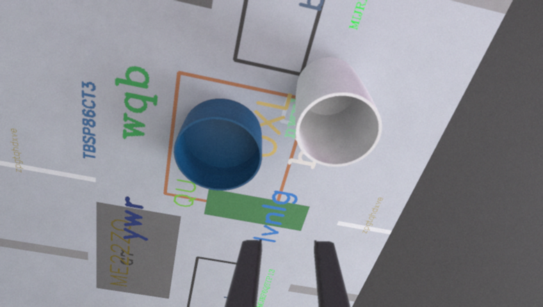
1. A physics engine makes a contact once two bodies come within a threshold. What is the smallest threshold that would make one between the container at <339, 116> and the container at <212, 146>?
25mm.
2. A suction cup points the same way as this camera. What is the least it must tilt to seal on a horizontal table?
33 deg.
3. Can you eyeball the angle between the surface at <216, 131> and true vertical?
90 deg.
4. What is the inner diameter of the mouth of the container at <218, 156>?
47mm.
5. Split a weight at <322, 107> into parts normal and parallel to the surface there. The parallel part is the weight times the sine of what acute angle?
0 deg.
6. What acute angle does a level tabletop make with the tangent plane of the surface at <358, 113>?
86 deg.
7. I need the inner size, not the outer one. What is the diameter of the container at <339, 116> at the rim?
37mm.
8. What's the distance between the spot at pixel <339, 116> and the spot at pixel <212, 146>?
78mm.
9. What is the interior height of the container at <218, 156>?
21mm.
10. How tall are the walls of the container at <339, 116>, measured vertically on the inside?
46mm.
